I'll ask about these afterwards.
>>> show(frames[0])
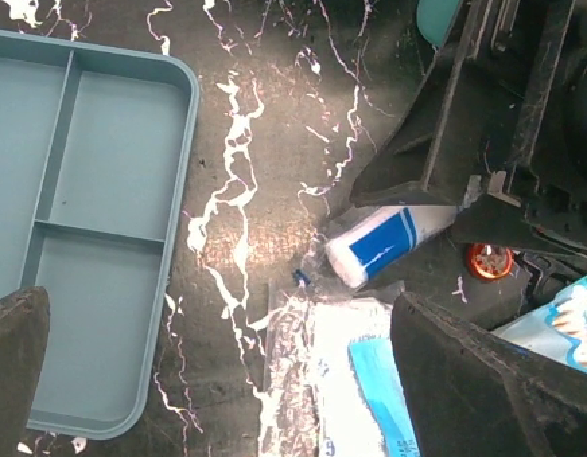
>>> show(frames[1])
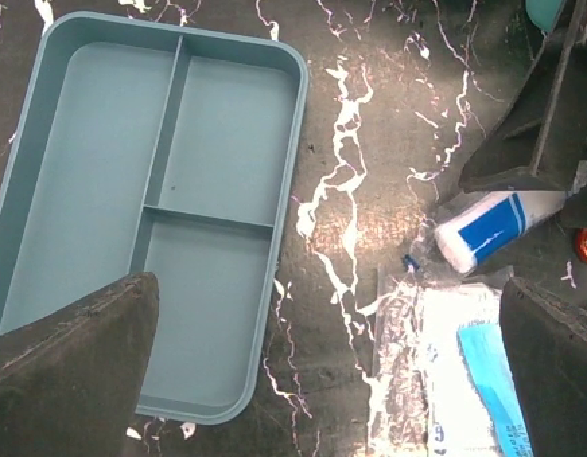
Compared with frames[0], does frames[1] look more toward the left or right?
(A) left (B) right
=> A
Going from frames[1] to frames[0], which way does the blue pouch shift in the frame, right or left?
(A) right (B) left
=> B
